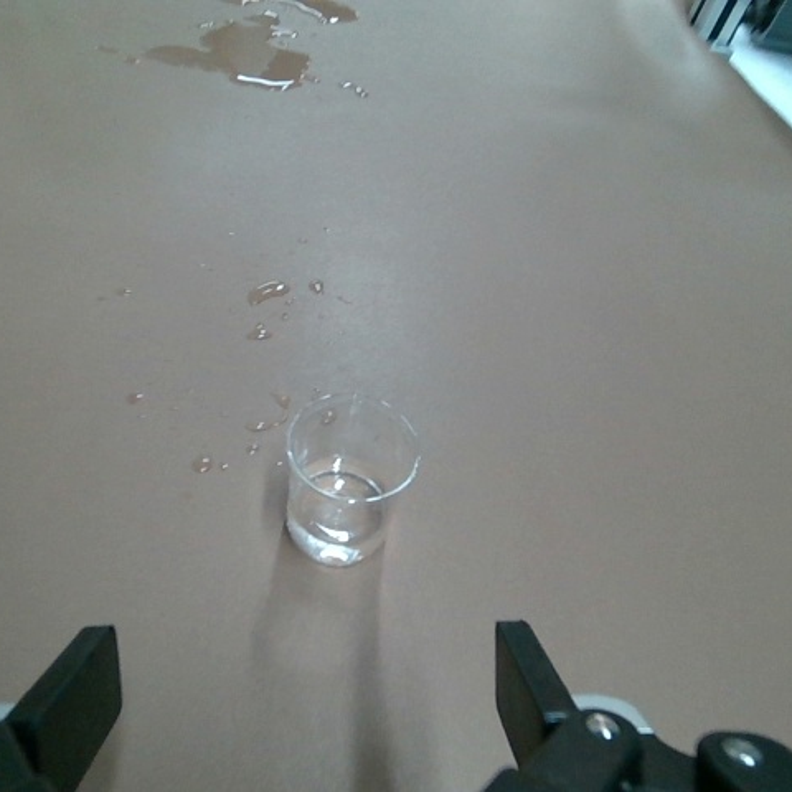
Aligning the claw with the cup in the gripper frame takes 0.01m right and 0.02m up.
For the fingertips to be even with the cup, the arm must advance 0.15m.
